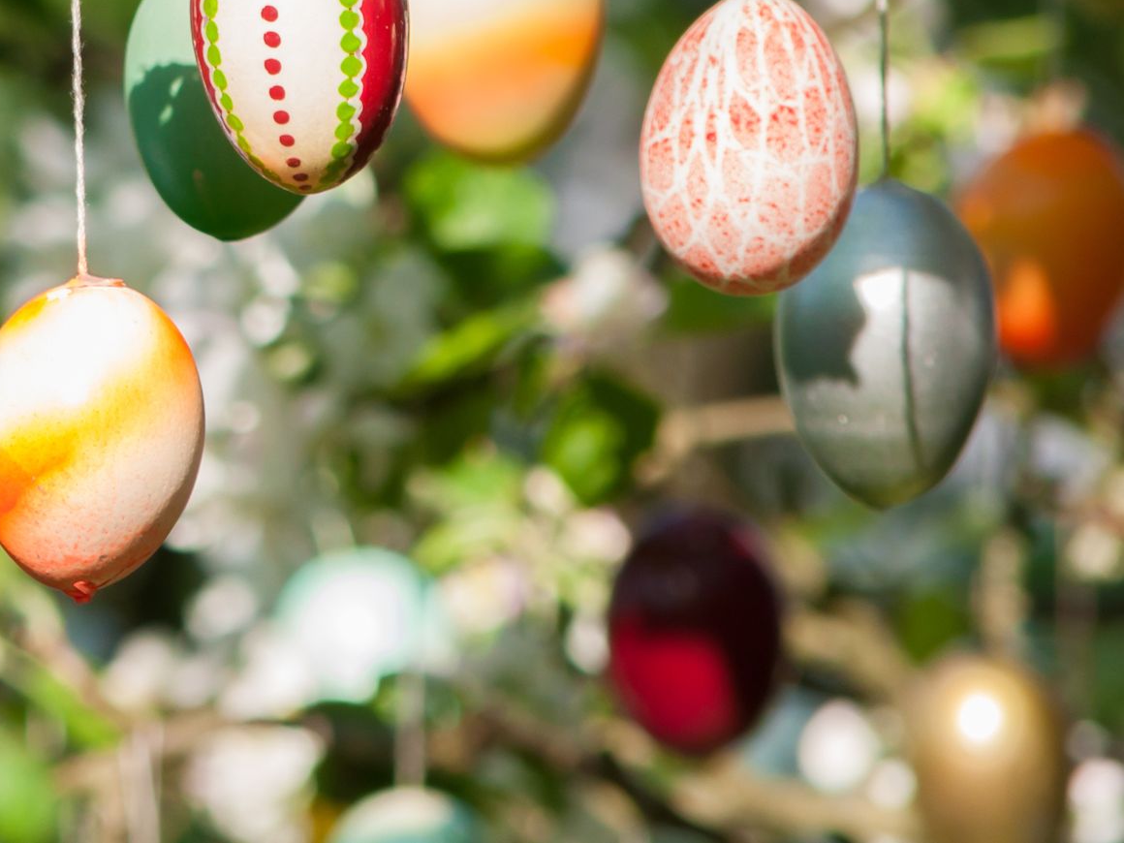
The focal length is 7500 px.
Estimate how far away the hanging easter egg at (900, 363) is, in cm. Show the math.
Edge pixels: (885, 177), (885, 508)
True span ≈ 5.9 cm
Span in the image = 508 - 177 = 331 px
Depth = focal length · true span / span in the image = 7500 · 5.9 / 331 = 133.7 cm
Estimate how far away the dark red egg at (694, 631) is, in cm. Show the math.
Edge pixels: (694, 508), (694, 755)
True span ≈ 5.0 cm
Span in the image = 755 - 508 = 247 px
Depth = focal length · true span / span in the image = 7500 · 5.0 / 247 = 151.8 cm
